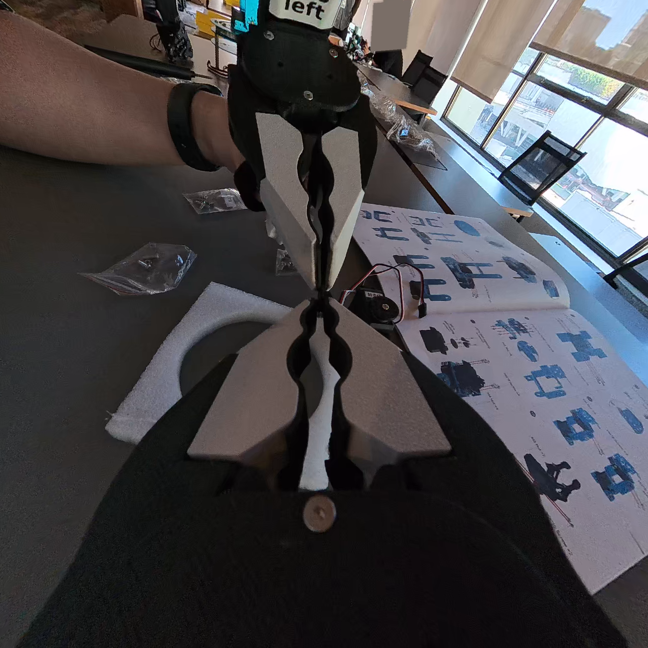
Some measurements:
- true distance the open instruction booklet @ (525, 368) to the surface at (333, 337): 10.0 inches
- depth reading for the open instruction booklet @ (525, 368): 10.4 inches
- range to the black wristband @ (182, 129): 9.1 inches
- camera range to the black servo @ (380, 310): 7.6 inches
